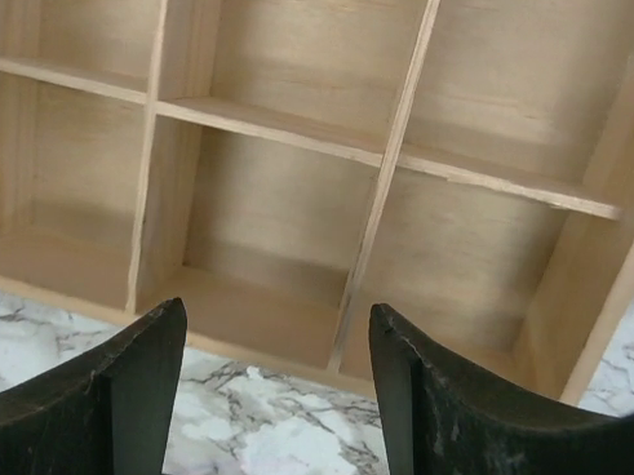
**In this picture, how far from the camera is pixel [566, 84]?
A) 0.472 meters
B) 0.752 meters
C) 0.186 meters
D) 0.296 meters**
C) 0.186 meters

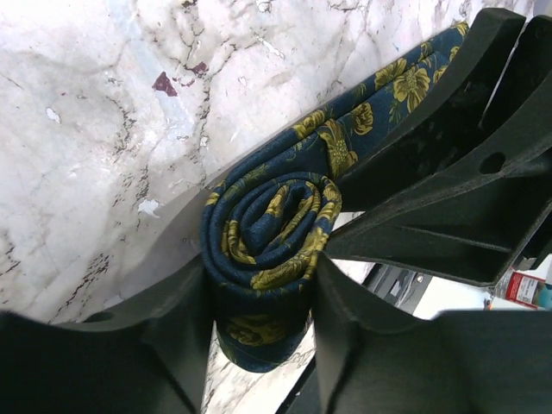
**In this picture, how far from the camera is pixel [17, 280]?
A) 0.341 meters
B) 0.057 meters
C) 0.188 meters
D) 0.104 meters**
D) 0.104 meters

